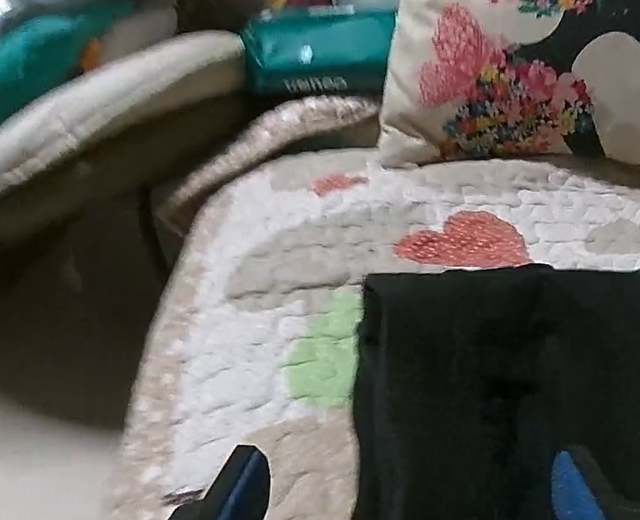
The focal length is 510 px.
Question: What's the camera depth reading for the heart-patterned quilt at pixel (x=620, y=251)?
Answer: ~324mm

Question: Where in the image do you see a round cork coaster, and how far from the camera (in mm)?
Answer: The camera can't see the round cork coaster from here.

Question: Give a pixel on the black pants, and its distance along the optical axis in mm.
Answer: (x=538, y=465), 161mm

